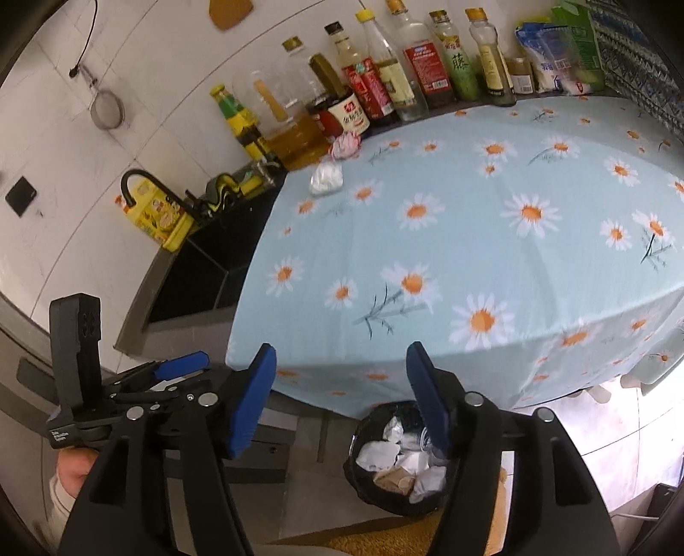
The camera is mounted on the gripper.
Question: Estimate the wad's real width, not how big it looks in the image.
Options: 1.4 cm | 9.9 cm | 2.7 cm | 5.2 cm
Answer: 5.2 cm

